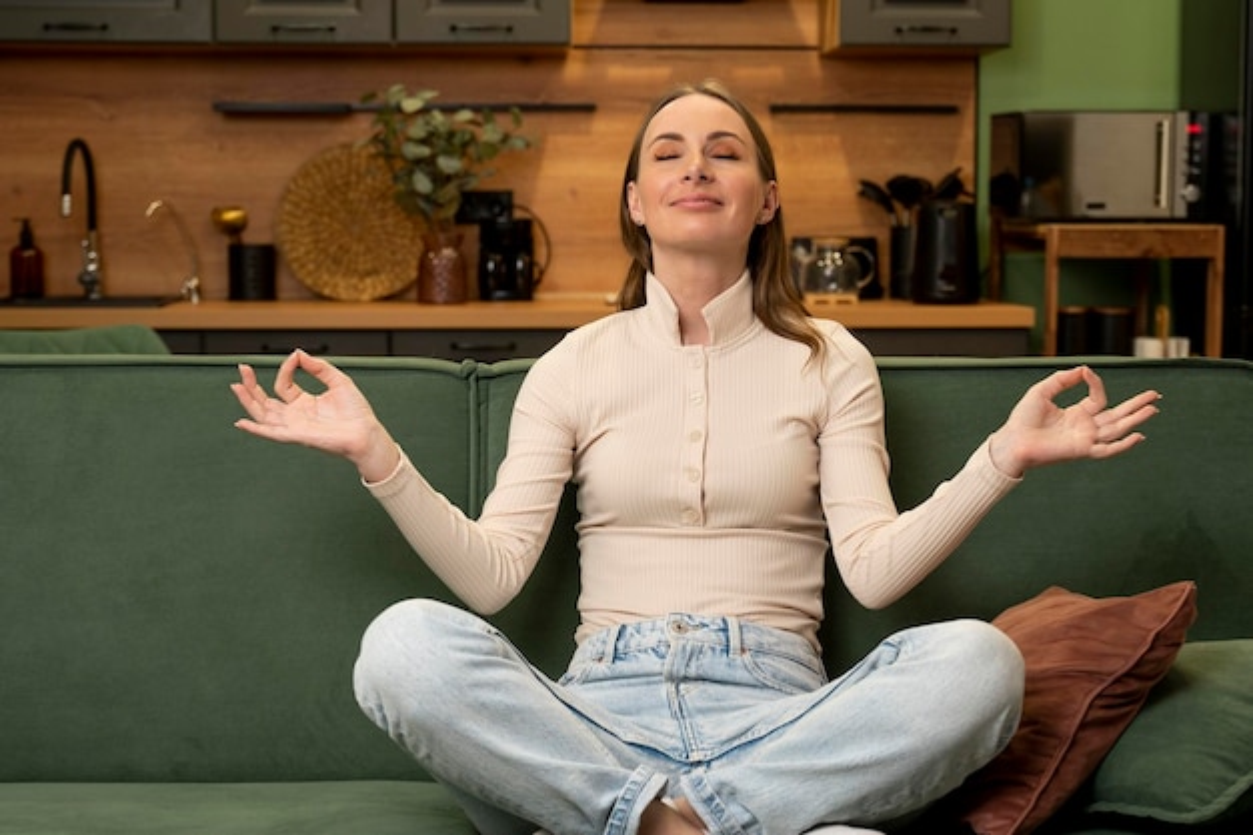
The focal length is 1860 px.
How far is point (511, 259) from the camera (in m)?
4.965
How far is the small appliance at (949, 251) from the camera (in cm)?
482.0
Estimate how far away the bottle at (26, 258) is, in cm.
505.9
